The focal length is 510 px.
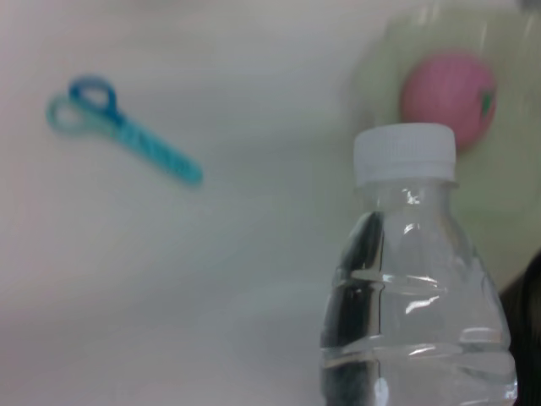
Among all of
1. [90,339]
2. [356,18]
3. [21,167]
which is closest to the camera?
[90,339]

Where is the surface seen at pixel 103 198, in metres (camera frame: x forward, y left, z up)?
(0.347, 0.117, 0.004)

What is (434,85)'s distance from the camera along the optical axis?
1.176 feet

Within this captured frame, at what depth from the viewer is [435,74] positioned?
36.6cm

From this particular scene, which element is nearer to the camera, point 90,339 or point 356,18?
point 90,339

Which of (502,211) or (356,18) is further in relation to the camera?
(356,18)

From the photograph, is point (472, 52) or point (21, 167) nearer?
point (21, 167)

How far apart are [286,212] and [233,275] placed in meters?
0.06

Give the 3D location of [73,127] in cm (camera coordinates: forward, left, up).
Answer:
(37.6, 14.8, 5.6)

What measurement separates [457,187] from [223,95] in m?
0.19

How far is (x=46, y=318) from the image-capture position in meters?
0.30

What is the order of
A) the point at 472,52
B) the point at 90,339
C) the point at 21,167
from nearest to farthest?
the point at 90,339 < the point at 21,167 < the point at 472,52

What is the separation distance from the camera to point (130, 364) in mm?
290

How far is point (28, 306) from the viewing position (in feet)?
0.99

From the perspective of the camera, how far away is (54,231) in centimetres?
33.0

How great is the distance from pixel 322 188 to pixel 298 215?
3.0cm

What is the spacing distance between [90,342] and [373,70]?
256mm

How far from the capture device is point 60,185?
349mm

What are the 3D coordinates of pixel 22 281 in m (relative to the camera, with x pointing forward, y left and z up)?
(0.310, 0.152, -0.046)

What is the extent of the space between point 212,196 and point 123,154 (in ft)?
0.24

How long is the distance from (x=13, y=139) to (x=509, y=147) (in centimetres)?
37.1

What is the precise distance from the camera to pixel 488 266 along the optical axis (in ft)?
1.14

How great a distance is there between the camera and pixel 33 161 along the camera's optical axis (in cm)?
35.7
